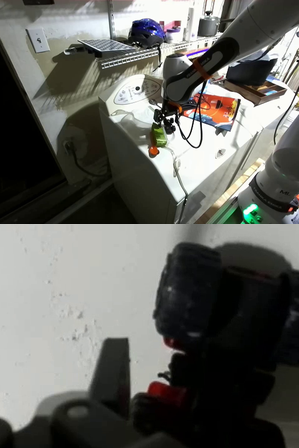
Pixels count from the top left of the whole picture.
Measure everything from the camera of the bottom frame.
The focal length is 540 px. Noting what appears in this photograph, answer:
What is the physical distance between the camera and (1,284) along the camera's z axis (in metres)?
0.208

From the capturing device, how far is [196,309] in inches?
6.84

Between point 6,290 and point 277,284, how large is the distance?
3.99 inches

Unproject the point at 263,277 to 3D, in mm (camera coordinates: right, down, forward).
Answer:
(38, -20, 180)

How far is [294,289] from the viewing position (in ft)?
0.574

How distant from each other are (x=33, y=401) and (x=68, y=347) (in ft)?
0.097

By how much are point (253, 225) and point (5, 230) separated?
3.56 inches

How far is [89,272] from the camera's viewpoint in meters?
0.204

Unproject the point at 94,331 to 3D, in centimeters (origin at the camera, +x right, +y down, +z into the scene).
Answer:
(-2.1, -0.2, 21.5)

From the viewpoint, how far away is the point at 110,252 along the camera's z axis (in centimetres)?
20.0

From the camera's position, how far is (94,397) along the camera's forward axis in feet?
0.411

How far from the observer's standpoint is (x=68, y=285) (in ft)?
0.679

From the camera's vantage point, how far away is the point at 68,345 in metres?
0.218
